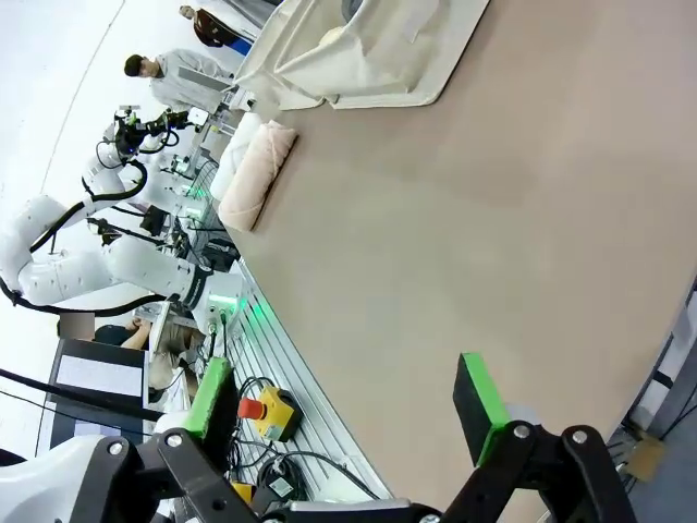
Could you estimate how far the basket at pixel (370, 60) is from the camera, in inches? Use a full sentence.
In camera coordinates, the basket at pixel (370, 60) has a depth of 14.1 inches.
Tell me the distance between the camera and the spot at pixel (562, 128). I need it in inches. Use a full sentence.
The depth of the spot at pixel (562, 128) is 10.2 inches.
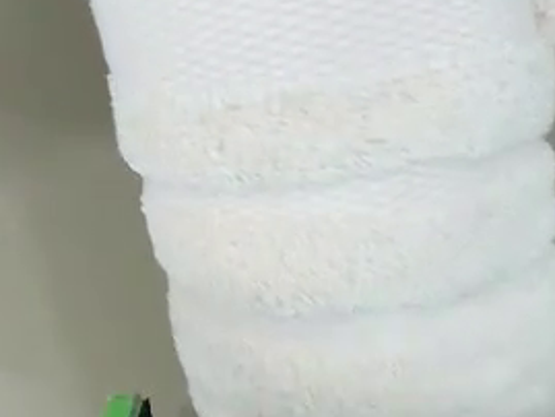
Could you estimate how far the cream towel roll at pixel (366, 292) is from the camera, in inches? Use a full sentence.
In camera coordinates, the cream towel roll at pixel (366, 292) has a depth of 4.0 inches.
Tell me the distance between the camera and the spot at pixel (399, 285). I need it in inches. Use a full sentence.
The depth of the spot at pixel (399, 285) is 4.0 inches.
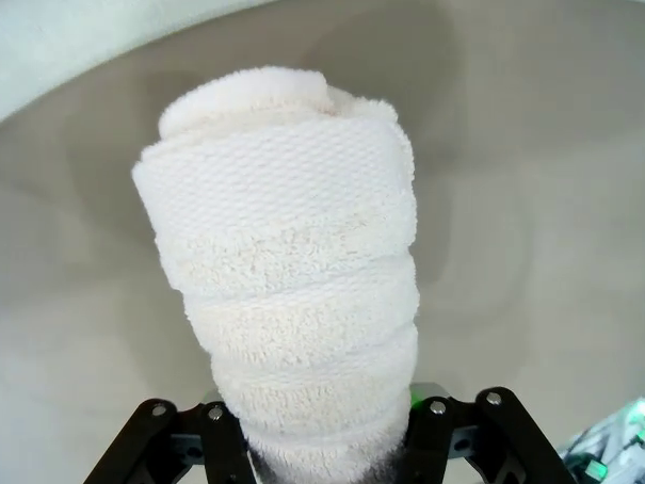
Could you estimate how far the white towel at pixel (292, 301) is from the camera, in inches? Use a full sentence.
In camera coordinates, the white towel at pixel (292, 301) has a depth of 3.1 inches.
Tell me the distance between the camera and the spot at pixel (39, 27). I need it in inches. Use a full sentence.
The depth of the spot at pixel (39, 27) is 4.4 inches.
